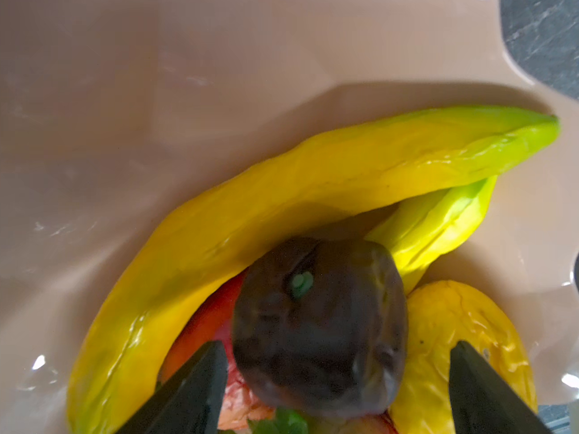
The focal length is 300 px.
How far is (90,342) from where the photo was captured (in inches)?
4.52

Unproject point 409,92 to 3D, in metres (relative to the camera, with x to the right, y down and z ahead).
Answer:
(0.039, -0.038, 0.089)

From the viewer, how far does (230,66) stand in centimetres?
8.5

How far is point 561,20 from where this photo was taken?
116 mm

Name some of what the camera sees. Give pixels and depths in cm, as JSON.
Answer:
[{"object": "dark fruit", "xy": [318, 325], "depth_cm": 8.7}]

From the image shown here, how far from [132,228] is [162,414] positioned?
7.0cm

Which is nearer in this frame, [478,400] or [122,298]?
[478,400]

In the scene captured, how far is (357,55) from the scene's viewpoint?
0.269 ft

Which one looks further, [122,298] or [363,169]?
[122,298]

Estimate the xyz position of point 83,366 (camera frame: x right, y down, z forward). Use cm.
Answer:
(-6.6, 4.5, 11.5)

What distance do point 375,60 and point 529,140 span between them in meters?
0.051

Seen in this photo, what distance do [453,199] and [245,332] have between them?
3.22 inches

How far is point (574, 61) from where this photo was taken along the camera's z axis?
12.4 cm

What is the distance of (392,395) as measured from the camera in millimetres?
95

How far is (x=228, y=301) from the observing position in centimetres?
12.8

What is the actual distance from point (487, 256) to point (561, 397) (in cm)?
6.9

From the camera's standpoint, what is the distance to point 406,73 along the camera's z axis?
0.085 m
